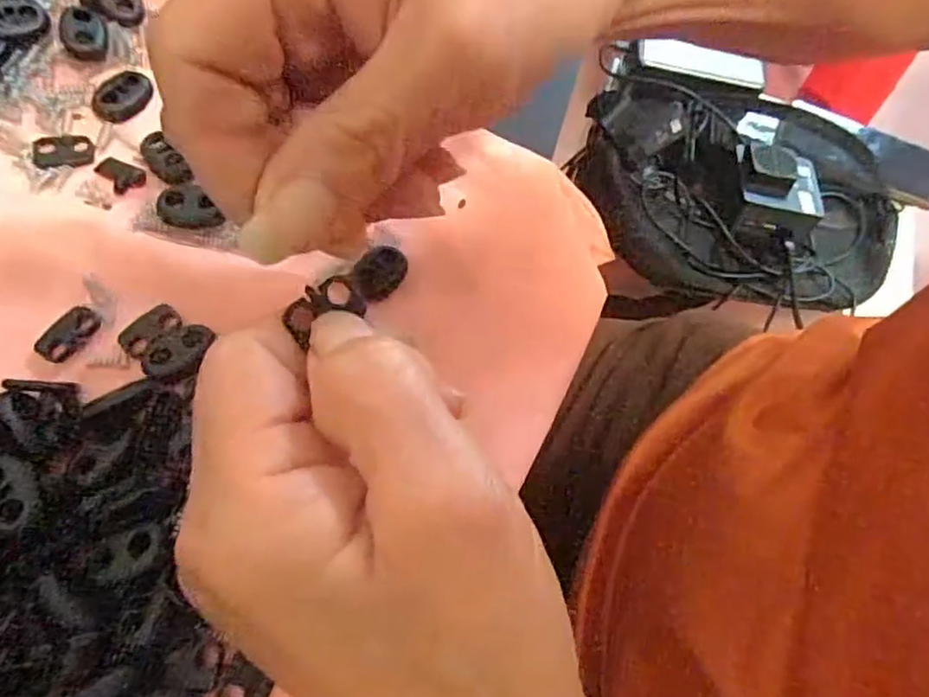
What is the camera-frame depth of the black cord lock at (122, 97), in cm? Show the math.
Edge pixels: (92, 96), (152, 96)
Actual size across the view: about 2.1 cm
Size in pixels = 152 - 92 = 60 px
Focal length: about 680 px
Depth = focal length * actual size / size in pixels = 680 * 2.1 / 60 = 23.8 cm
